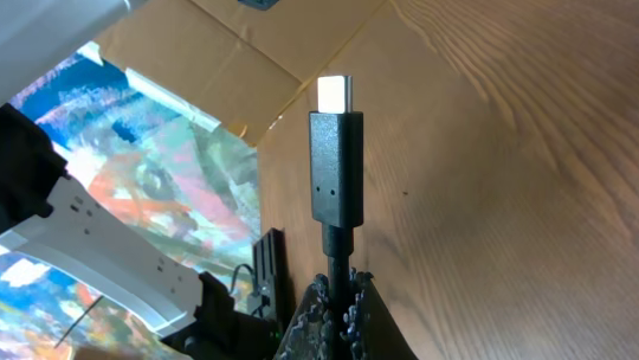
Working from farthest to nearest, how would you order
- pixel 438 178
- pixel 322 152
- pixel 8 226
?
pixel 438 178
pixel 8 226
pixel 322 152

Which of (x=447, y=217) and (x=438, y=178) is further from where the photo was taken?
(x=438, y=178)

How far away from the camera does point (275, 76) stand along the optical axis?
0.875 metres

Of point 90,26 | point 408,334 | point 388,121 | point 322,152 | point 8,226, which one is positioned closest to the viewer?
point 322,152

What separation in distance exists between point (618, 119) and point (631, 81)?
40mm

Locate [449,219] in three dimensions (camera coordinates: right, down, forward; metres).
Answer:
(0.143, 0.044, 0.419)

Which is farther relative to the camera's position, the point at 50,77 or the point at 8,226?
the point at 50,77

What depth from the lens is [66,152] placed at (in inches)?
36.93

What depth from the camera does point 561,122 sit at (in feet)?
1.208

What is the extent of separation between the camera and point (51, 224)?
1.032 ft

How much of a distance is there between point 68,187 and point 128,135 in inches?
26.05

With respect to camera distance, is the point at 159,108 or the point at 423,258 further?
the point at 159,108

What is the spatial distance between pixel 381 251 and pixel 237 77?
569 millimetres

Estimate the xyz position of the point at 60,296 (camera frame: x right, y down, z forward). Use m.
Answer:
(-0.817, 0.369, 1.231)

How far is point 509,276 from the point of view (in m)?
0.340

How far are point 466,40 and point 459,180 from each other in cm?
22.9

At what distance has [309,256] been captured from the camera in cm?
58.7

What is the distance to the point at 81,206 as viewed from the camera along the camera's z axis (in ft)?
1.122

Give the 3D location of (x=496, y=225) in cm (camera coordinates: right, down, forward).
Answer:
(17.4, 4.5, 37.2)

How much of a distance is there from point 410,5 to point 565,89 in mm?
407

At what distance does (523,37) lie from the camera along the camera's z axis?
45.6cm

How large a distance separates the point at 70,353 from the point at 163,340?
4.135ft

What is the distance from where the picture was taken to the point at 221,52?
825 mm
